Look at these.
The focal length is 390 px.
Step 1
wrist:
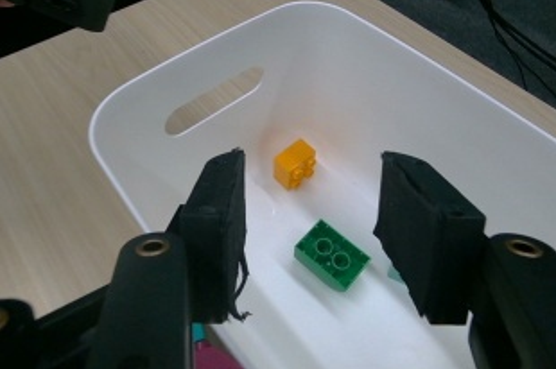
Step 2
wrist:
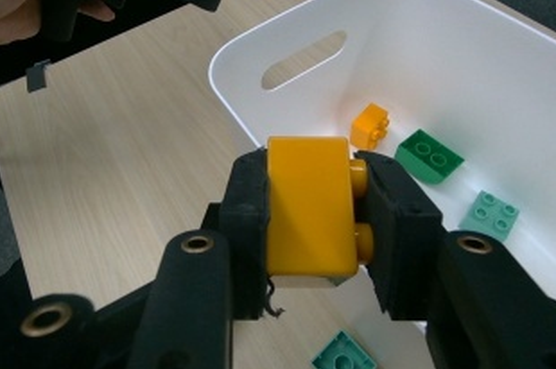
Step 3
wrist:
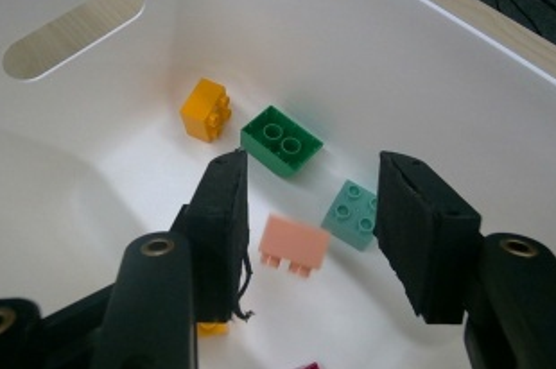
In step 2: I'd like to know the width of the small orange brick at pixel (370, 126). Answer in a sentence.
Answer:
Width-wise, the small orange brick at pixel (370, 126) comes in at 3.1 cm.
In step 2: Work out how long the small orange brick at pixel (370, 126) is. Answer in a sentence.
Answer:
The longest measurement of the small orange brick at pixel (370, 126) is around 4.3 cm.
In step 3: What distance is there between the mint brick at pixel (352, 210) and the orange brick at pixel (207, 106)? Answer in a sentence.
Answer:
The vector from the mint brick at pixel (352, 210) to the orange brick at pixel (207, 106) has a length of 11.7 cm.
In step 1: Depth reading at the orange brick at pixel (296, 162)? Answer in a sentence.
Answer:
The orange brick at pixel (296, 162) is at a depth of 32.0 cm.
